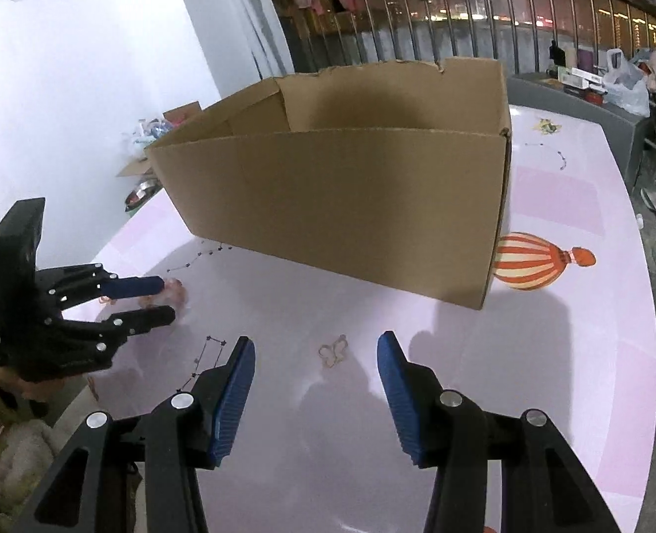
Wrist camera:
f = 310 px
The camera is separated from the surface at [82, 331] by 6.3 inches.
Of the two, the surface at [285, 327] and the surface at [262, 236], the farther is the surface at [262, 236].
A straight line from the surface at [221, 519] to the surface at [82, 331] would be 6.1 inches long.
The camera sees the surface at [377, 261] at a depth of 7.4 inches.
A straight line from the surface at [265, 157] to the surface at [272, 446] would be 6.4 inches long.
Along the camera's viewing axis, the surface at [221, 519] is 4.5 inches out.
